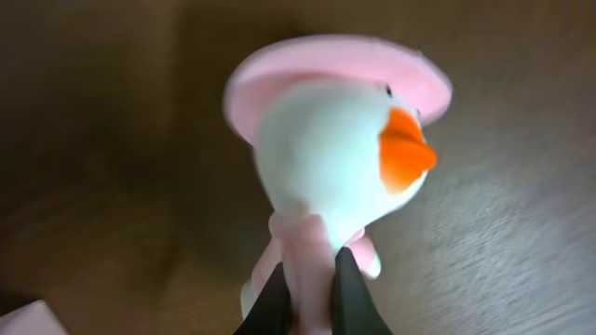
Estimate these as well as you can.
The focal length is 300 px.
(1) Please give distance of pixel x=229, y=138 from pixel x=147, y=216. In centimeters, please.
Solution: 5.0 centimeters.
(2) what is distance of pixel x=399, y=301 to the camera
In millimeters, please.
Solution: 145 millimeters.
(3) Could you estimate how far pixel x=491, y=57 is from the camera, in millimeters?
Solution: 123 millimeters.
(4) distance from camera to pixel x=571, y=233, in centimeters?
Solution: 14.2 centimeters.
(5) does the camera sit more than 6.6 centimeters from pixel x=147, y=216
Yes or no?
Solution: Yes.
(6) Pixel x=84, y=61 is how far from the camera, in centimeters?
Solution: 11.6 centimeters.
